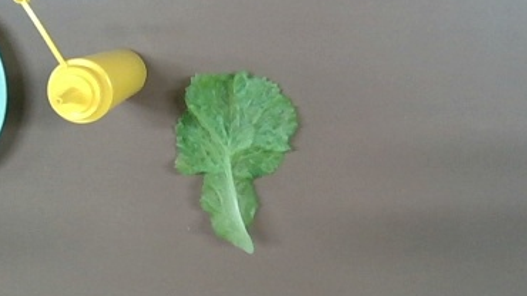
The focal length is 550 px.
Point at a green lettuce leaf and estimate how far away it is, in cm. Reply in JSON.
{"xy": [237, 127], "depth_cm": 52.3}
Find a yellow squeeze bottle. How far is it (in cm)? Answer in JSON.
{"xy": [89, 86], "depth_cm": 38.5}
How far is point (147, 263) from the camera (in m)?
0.569
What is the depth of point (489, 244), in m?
0.559
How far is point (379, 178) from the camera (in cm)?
54.9
